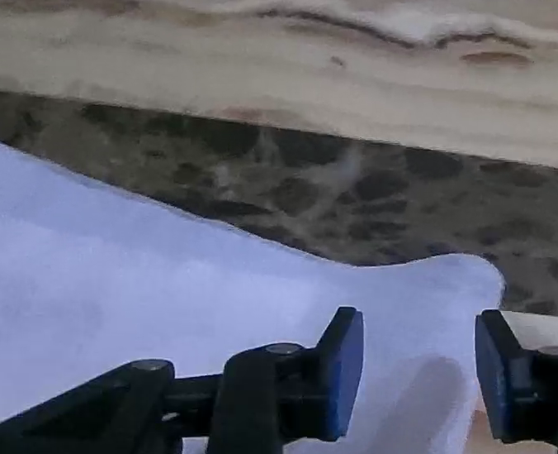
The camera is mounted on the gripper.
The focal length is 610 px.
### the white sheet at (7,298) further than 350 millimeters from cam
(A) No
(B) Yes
(A)

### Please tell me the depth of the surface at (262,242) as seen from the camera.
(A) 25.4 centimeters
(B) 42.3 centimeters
(A)

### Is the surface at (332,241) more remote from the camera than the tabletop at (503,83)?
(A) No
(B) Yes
(A)

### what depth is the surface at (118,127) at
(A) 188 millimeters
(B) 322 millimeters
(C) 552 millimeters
(B)

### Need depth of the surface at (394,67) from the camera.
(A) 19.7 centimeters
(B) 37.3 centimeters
(B)

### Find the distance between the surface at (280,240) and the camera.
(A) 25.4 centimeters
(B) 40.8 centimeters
(A)

